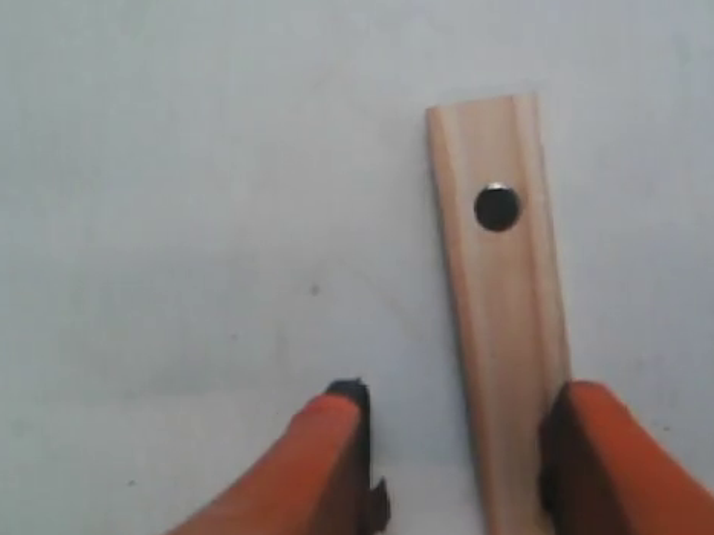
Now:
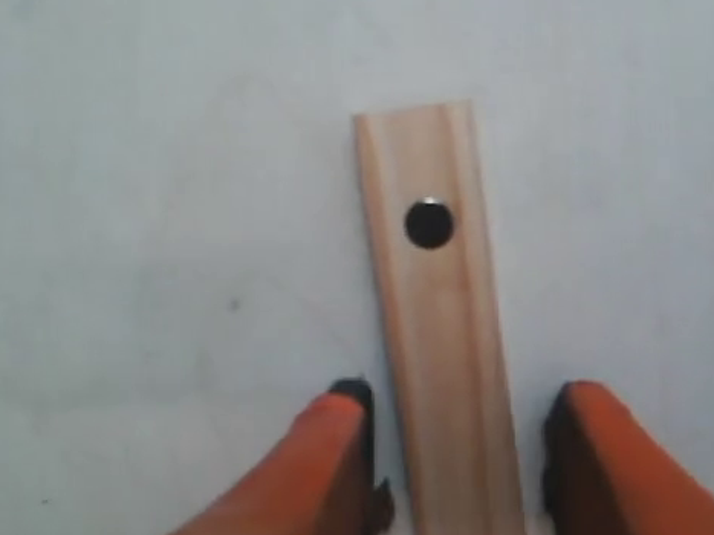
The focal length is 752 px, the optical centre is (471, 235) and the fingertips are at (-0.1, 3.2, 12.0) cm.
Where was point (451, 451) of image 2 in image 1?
[519, 430]
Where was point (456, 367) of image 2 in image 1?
[523, 345]
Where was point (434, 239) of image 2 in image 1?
[502, 222]
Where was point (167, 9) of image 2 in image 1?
[259, 17]
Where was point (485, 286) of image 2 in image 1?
[549, 267]
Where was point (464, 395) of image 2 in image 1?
[530, 372]
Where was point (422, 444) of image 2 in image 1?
[491, 423]
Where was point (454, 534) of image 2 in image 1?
[522, 513]
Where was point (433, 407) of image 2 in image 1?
[501, 385]
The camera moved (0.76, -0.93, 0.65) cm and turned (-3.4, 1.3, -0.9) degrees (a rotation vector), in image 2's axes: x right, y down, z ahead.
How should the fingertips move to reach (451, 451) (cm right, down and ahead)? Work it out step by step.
Same point in image 1: (519, 430)
Lens distortion: small
With the camera's turn undone = (519, 430) rotated by (3.4, -1.3, 0.9) degrees = (499, 383)
Shift in y = 383 - 451 = -68 px
Pixels from centre = 383 - 235 = 148 px
Depth = (focal length * move down - pixels from centre * move ahead) / shift = (752 * (-0.93) - 148 * 0.65) / (-68) = (-699.36 - 96.2) / (-68) = -795.56 / (-68) = 11.7 cm
Right of the camera = (x - centre x) * depth / focal length = (451 - 471) * 11.7 / 752 = -0.3 cm
Down from the camera = (y - centre y) * depth / focal length = (451 - 235) * 11.7 / 752 = 3.4 cm
From the fingertips = (right, down, depth) - fingertips = (-0.3, 3.4, 11.7) - (-0.1, 3.2, 12.0) = (-0.2, 0.2, -0.3) cm
Is that point where the fingertips would close? yes
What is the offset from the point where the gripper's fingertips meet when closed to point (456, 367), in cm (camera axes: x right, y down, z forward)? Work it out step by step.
Same point in image 1: (523, 345)
Lens distortion: small
With the camera's turn undone = (523, 345) rotated by (3.4, -1.3, 0.9) degrees = (504, 300)
Shift in y = 300 - 367 = -67 px
Pixels from centre = 300 - 235 = 65 px
Depth = (focal length * move down - pixels from centre * move ahead) / shift = (752 * (-0.93) - 65 * 0.65) / (-67) = (-699.36 - 42.25) / (-67) = -741.61 / (-67) = 11.1 cm
Right of the camera = (x - centre x) * depth / focal length = (456 - 471) * 11.1 / 752 = -0.2 cm
Down from the camera = (y - centre y) * depth / focal length = (367 - 235) * 11.1 / 752 = 1.9 cm
From the fingertips = (right, down, depth) - fingertips = (-0.2, 1.9, 11.1) - (-0.1, 3.2, 12.0) = (-0.1, -1.3, -0.9) cm
Is that point where the fingertips would close? maybe
